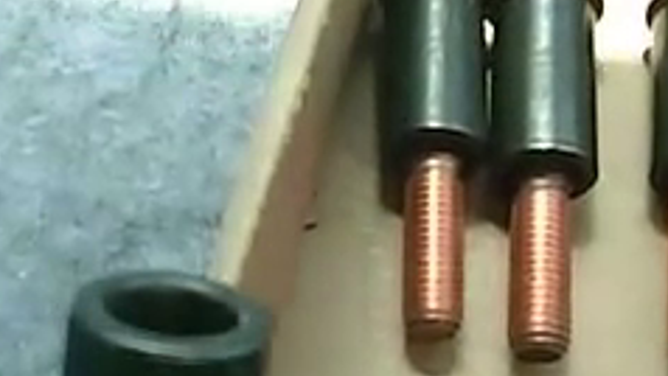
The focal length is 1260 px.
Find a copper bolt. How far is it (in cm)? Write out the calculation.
Pixel: (436, 200)
Endpoints: (433, 155), (433, 340)
Size in the image = 340 - 155 = 185 px
Actual size: about 3.1 cm
Distance from the camera = focal length * actual size / size in the image = 1260 * 3.1 / 185 = 21.1 cm
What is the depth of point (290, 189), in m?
0.184
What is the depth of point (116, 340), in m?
0.107
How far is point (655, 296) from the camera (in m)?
0.210
